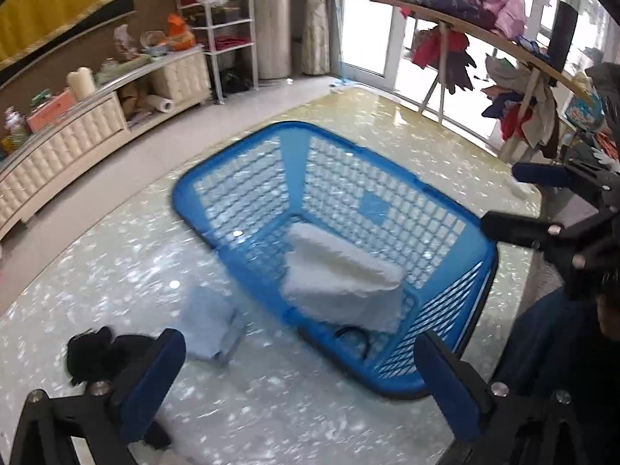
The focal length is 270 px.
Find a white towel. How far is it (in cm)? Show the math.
Pixel: (334, 280)
Edges: (287, 267), (402, 288)
Size in pixels = √((402 − 287)² + (288 − 267)²) = 117 px
Actual size ≈ 11.3 cm
Depth = focal length × actual size ÷ size in pixels = 270 × 11.3 ÷ 117 = 26.1 cm
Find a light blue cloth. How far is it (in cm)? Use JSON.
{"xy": [211, 326], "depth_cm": 27.6}
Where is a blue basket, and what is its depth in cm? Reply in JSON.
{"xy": [289, 173], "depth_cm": 32.3}
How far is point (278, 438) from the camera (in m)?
0.216
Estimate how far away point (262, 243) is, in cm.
34.5
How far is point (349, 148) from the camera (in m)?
0.258
